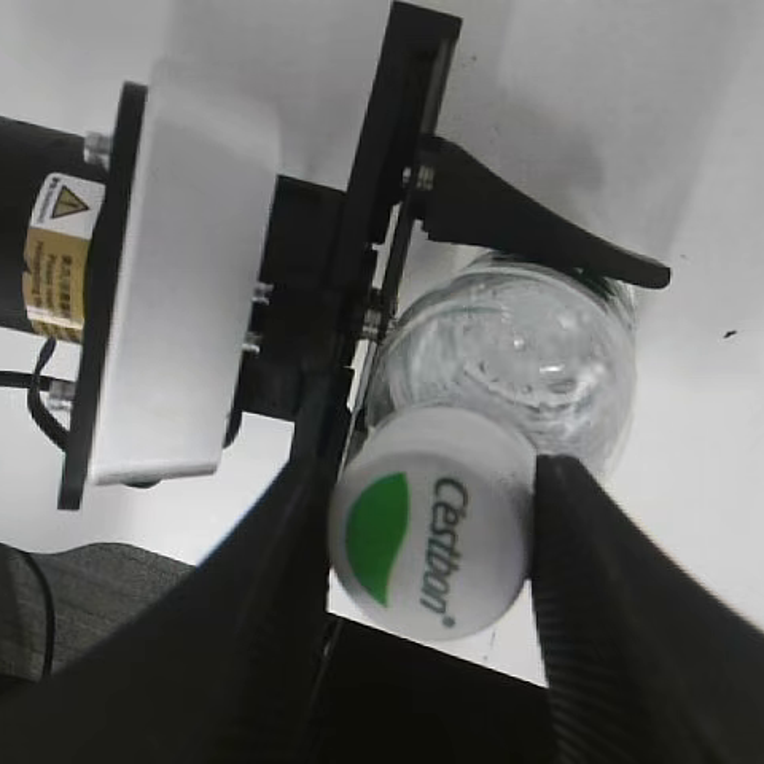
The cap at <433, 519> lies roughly 15 millimetres from the fingertips.
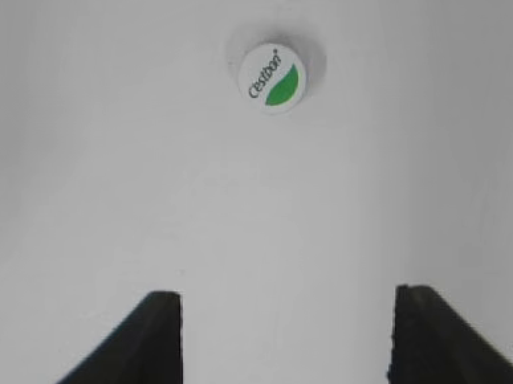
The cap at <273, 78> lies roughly 176 millimetres from the fingertips.
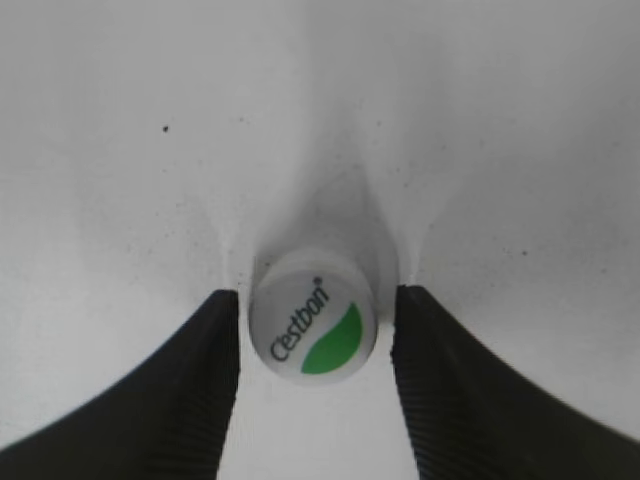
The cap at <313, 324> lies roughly 10 millimetres from the fingertips.
